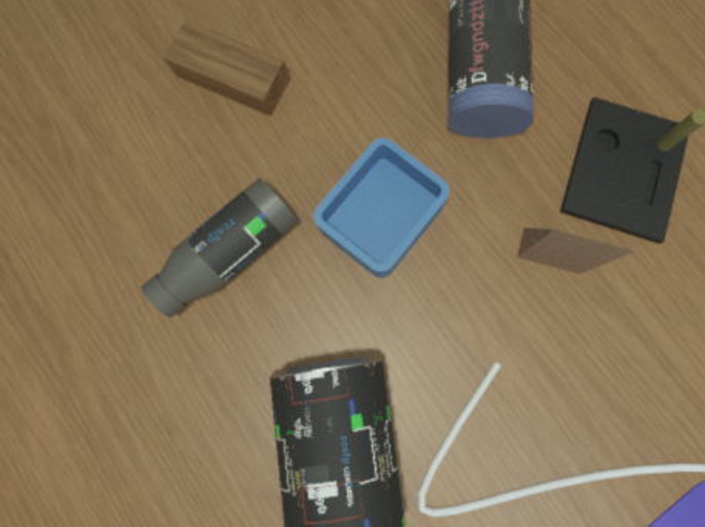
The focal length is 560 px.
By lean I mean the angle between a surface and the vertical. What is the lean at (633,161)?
roughly 90 deg
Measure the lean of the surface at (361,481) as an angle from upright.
roughly 64 deg
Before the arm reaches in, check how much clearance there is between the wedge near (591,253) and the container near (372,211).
roughly 6.3 centimetres
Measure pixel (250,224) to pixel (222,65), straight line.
roughly 12.9 centimetres
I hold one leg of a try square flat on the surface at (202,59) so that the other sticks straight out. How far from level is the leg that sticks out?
roughly 90 deg
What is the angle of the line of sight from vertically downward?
roughly 10 deg
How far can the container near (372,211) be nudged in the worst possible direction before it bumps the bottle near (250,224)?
roughly 1.3 centimetres
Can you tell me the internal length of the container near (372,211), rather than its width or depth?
roughly 7.1 centimetres
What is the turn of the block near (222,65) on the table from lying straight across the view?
roughly 24 deg
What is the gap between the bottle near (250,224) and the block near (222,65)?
roughly 5.9 centimetres
